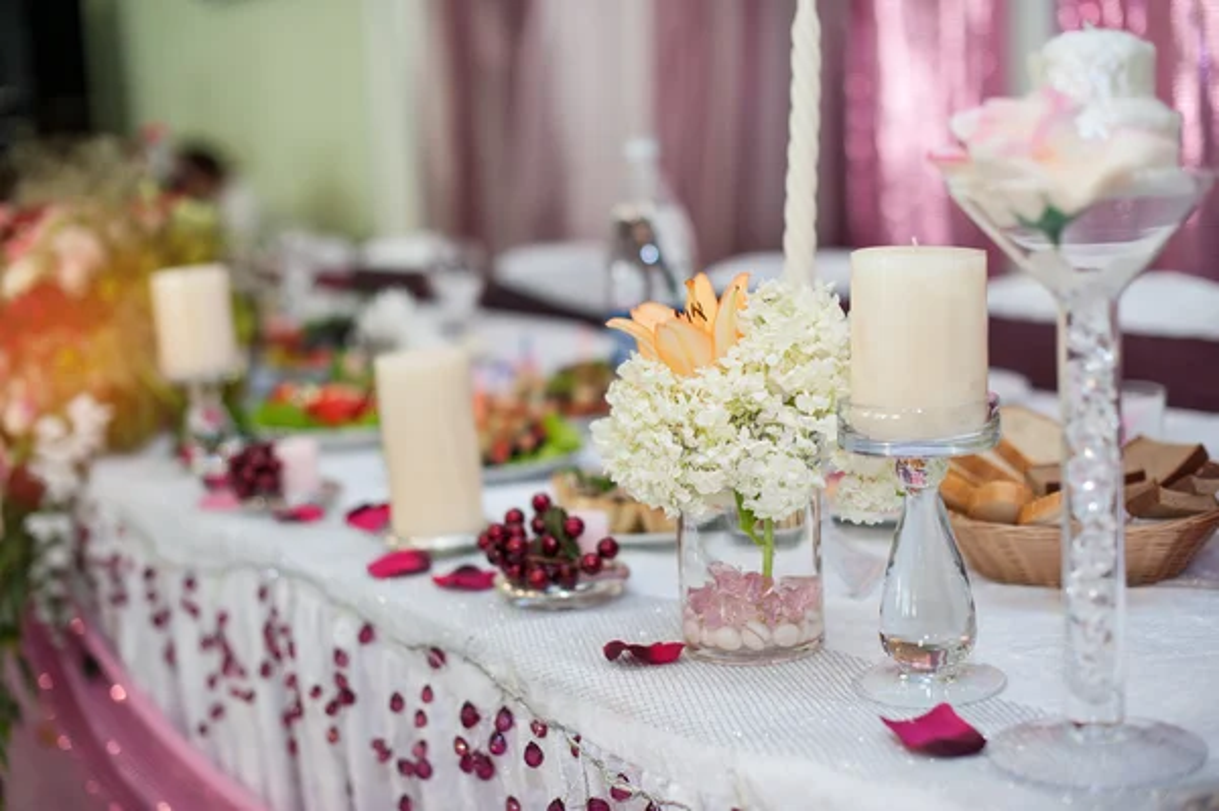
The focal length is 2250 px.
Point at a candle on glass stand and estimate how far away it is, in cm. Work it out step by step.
Position in the image: (200, 358)
Edge pixels: (187, 267), (214, 480)
Apparent span = sqrt((214 - 187)^2 + (480 - 267)^2) = 215 px
Real span ≈ 19.1 cm
Distance from the camera = focal length * real span / apparent span = 2250 * 19.1 / 215 = 199.9 cm
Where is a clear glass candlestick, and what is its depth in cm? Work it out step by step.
Position in the image: (925, 566)
Edge pixels: (913, 411), (933, 704)
Apparent span = sqrt((933 - 913)^2 + (704 - 411)^2) = 294 px
Real span ≈ 15.6 cm
Distance from the camera = focal length * real span / apparent span = 2250 * 15.6 / 294 = 119.4 cm
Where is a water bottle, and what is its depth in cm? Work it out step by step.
Position in the image: (647, 240)
Edge pixels: (624, 358), (651, 139)
Apparent span = sqrt((651 - 624)^2 + (358 - 139)^2) = 221 px
Real span ≈ 18.5 cm
Distance from the camera = focal length * real span / apparent span = 2250 * 18.5 / 221 = 188.3 cm
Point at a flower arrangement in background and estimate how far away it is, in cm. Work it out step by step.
Position in the image: (736, 409)
Edge pixels: (618, 372), (890, 466)
Apparent span = sqrt((890 - 618)^2 + (466 - 372)^2) = 288 px
Real span ≈ 15.5 cm
Distance from the camera = focal length * real span / apparent span = 2250 * 15.5 / 288 = 121.1 cm
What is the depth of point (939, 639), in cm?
120.0
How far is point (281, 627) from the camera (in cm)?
162.4
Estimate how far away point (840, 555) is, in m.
1.409
